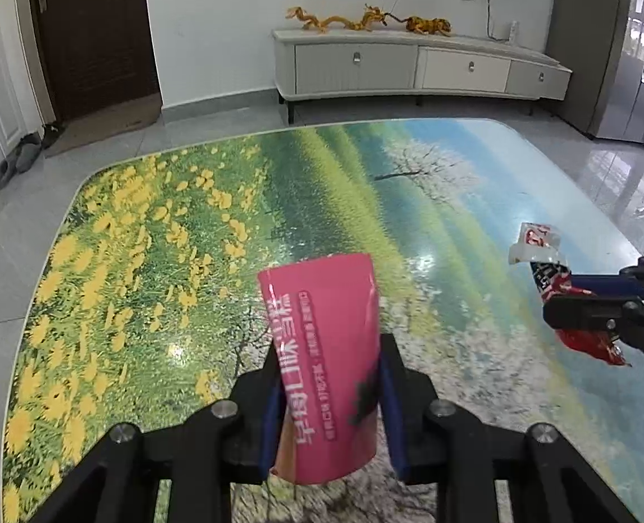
Operator: Estimate how far the low white media cabinet at (418, 63) lies from point (542, 339) in the physical scene. In metres, please. Leave out the unit.
Robot: 1.579
Operator: What depth does the camera see the low white media cabinet at (418, 63) at? In metres, please. Leave out the unit.
Robot: 1.388
Operator: Which of these two is further from the camera: the pink pouch at (325, 357), point (347, 17)?
Robot: point (347, 17)
Operator: I'd like the distance from the camera to the glossy bench at (526, 186). In metres, please. Leave out the unit.
Robot: 0.317
Operator: Relative to the camera, is point (147, 166) farther off than point (552, 146)? Return a boolean.
Robot: False
